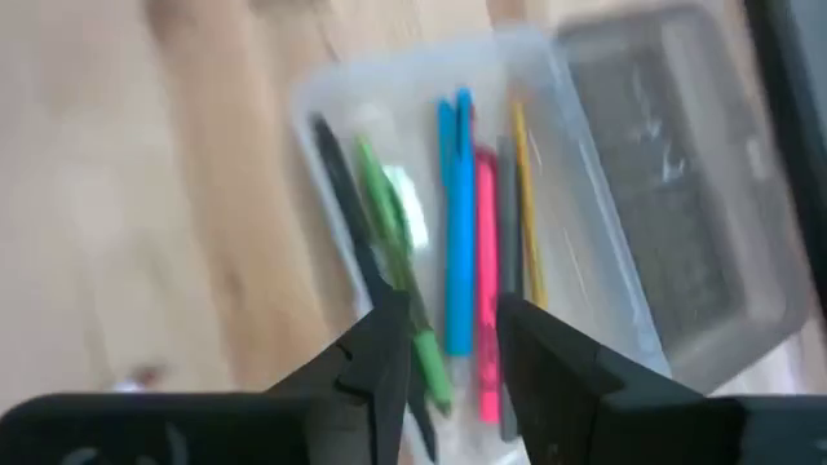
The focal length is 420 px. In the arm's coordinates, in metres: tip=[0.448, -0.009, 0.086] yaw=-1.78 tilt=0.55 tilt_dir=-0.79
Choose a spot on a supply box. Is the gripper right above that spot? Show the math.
Supply box: at (451, 233)
Spot straight below the gripper: (374, 292)
Gap right in the picture ≈ 0.038 m
Gap up in the picture ≈ 0.028 m
Picture right, in the arm's axes = (cos(yaw), sin(yaw)) = (cos(-1.78), sin(-1.78)) = (-0.208, -0.978)
Picture up, in the arm's axes = (-sin(yaw), cos(yaw)) = (0.978, -0.208)
Move = gap right · picture right + gap up · picture up = 0.038 · (-0.208, -0.978) + 0.028 · (0.978, -0.208) = (0.019, -0.043) m
Goal = tip + move = (0.448, -0.009) + (0.019, -0.043) = (0.467, -0.052) m
Distance to move = √(0.019² + (-0.043)²) = 0.047 m
Lined up (within 0.02 m)? 0.047 ≥ 0.02, so no
